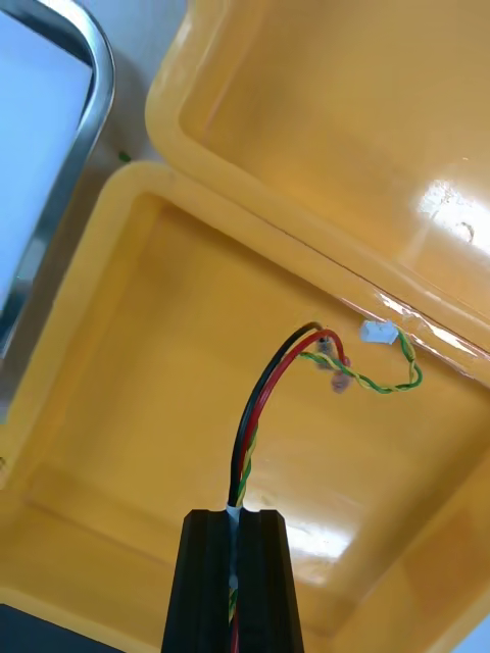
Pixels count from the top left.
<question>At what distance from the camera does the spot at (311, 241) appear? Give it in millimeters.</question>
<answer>202 millimeters</answer>
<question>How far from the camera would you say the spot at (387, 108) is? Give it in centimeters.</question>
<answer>24.1 centimeters</answer>
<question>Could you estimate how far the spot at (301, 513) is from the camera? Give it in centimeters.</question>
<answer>32.6 centimeters</answer>
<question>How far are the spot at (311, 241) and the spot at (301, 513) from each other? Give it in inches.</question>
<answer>9.1 inches</answer>
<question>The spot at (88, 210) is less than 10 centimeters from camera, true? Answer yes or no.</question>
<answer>No</answer>
